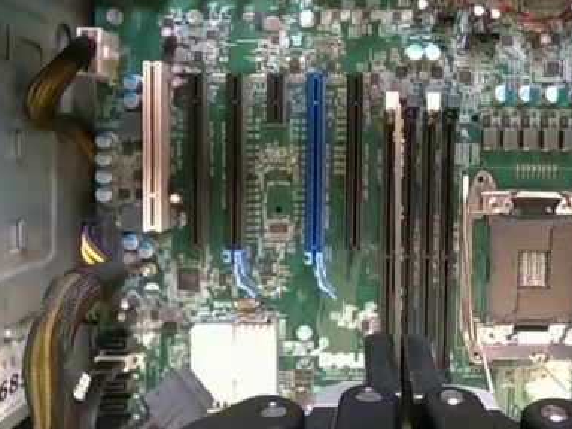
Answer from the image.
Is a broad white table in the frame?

No.

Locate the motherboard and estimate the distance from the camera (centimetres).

column 271, row 201, 30.9 cm

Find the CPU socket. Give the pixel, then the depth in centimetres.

column 535, row 268, 29.9 cm

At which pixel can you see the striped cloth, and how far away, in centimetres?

I can't find the striped cloth in this picture.

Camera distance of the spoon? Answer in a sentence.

No spoon in view, so I can't say.

